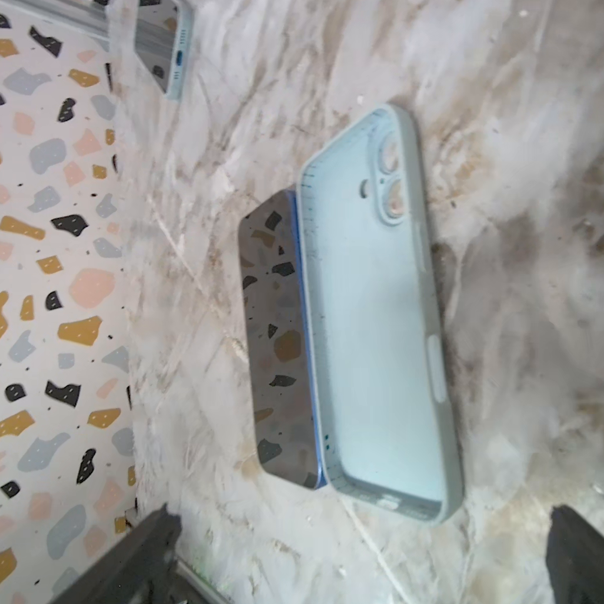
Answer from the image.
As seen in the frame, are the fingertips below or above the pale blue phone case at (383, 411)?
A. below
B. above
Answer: A
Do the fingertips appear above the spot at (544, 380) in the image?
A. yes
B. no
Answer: B
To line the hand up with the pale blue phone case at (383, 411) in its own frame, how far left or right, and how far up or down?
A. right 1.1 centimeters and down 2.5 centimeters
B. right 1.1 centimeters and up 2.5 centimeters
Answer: A
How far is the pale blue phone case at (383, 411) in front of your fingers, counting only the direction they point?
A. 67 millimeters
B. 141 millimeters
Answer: A
